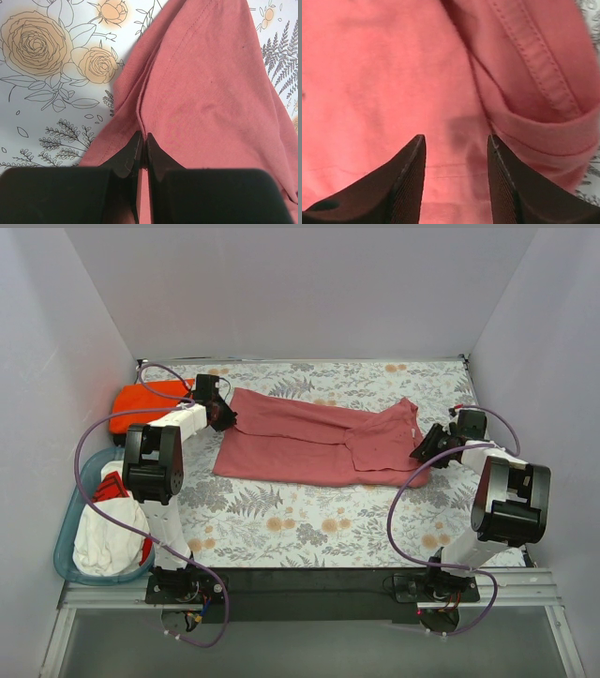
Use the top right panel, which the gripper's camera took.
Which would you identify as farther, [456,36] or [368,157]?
[368,157]

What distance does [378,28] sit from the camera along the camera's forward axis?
162mm

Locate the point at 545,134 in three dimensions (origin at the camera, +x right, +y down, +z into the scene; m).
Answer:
(0.037, 0.009, 0.134)

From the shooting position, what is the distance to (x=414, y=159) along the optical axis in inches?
4.56

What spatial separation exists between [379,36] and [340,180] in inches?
4.06

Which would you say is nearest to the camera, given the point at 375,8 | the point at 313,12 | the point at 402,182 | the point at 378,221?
the point at 378,221

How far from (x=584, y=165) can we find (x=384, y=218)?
0.096 m

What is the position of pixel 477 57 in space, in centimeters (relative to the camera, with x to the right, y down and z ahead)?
(1.1, -2.3, 14.6)

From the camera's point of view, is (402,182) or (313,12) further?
(313,12)

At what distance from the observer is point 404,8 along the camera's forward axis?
14.6 centimetres

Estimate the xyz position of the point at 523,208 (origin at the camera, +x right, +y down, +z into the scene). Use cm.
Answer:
(1.5, 2.0, 7.2)

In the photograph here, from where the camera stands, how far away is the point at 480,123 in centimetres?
15.1

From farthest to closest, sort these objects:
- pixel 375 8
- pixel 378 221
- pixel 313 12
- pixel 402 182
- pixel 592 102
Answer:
pixel 313 12 → pixel 375 8 → pixel 592 102 → pixel 402 182 → pixel 378 221

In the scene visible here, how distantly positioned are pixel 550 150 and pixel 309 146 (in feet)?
0.522

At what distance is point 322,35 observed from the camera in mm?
185

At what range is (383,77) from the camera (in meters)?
0.174

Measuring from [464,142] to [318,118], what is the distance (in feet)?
0.323

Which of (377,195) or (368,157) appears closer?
(377,195)

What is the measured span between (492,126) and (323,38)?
10.5 cm

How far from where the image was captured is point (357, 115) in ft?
0.627

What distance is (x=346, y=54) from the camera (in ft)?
0.591

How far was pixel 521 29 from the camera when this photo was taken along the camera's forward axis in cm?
13.2

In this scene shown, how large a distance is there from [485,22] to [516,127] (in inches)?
1.76
